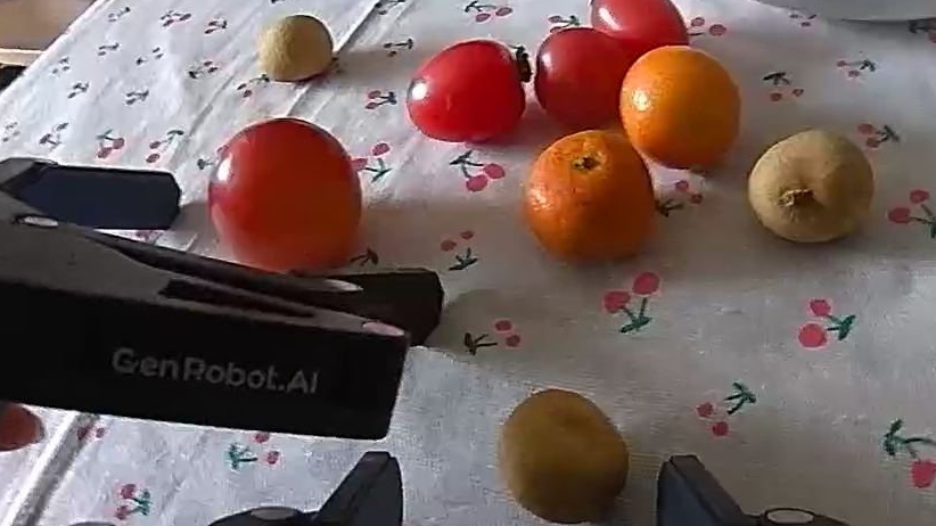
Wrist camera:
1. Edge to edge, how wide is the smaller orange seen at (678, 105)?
~3.1 cm
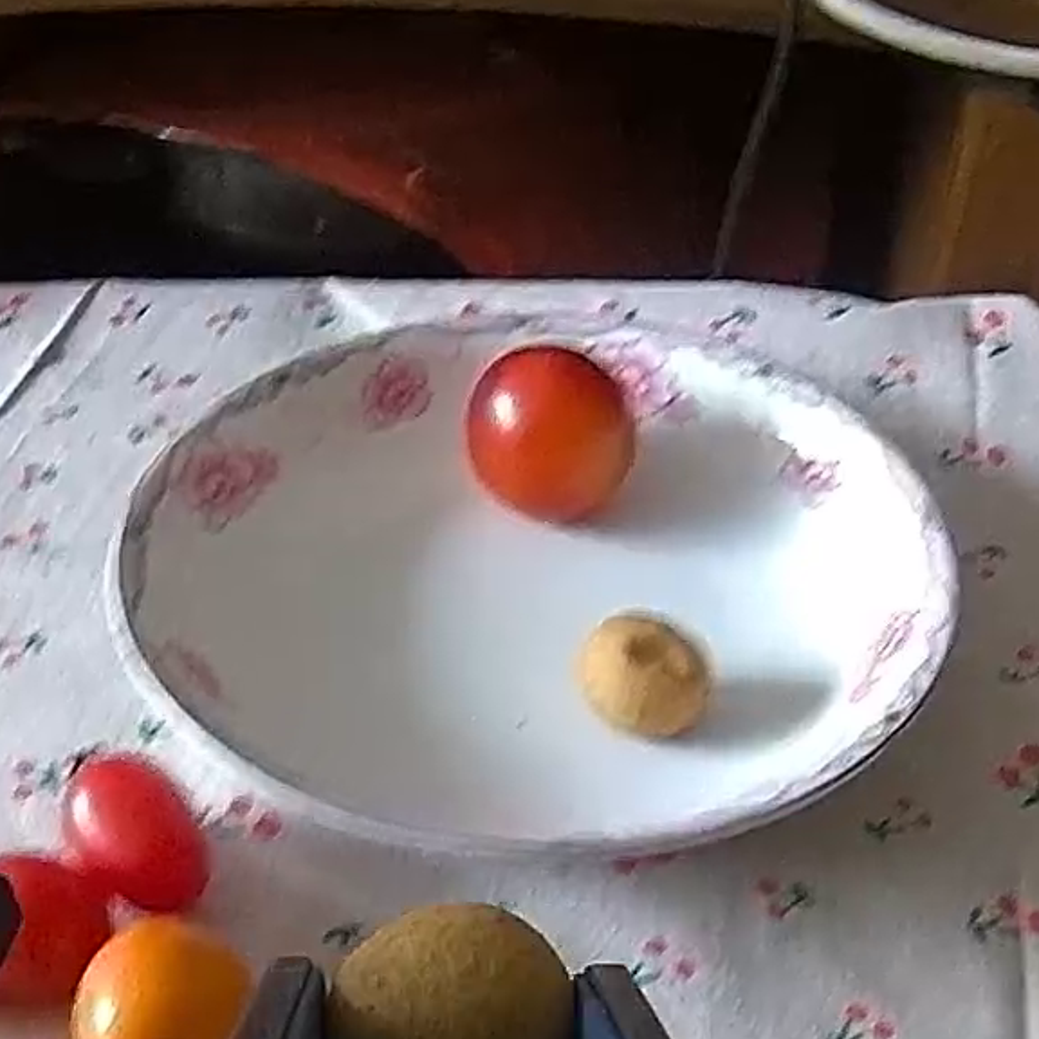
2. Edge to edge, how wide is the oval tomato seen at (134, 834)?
~2.3 cm
